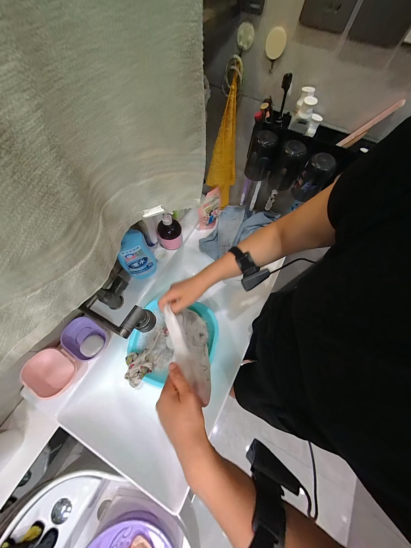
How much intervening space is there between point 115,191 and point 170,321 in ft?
0.895

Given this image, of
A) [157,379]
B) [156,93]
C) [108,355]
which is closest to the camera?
[156,93]

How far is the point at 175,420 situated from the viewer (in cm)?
27.1

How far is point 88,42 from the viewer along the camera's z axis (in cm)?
15.9

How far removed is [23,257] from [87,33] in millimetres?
206

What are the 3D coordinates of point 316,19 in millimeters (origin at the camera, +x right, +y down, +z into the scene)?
(205, -468, 334)

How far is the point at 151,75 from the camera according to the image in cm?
19.0

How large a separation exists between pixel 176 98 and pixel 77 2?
93mm

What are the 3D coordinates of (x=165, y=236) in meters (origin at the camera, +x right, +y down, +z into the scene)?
(-0.136, -0.128, 0.616)

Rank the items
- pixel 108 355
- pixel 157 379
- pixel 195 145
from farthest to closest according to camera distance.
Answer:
pixel 108 355 > pixel 157 379 > pixel 195 145

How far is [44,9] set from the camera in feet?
0.436

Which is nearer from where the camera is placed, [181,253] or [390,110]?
[390,110]

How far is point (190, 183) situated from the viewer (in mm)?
328

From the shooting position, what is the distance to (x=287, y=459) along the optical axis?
3.525 feet

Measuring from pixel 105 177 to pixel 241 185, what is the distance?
0.577m

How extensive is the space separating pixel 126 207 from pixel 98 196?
0.207 ft

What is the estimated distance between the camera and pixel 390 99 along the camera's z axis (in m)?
0.370

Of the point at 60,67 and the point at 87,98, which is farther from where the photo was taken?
the point at 87,98

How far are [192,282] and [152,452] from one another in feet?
1.615

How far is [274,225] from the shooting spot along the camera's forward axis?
397 mm

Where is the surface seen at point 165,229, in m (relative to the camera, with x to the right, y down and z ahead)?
(-0.133, -0.149, 0.602)

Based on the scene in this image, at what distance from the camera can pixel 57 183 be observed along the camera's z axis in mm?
173

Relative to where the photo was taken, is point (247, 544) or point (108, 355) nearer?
point (247, 544)
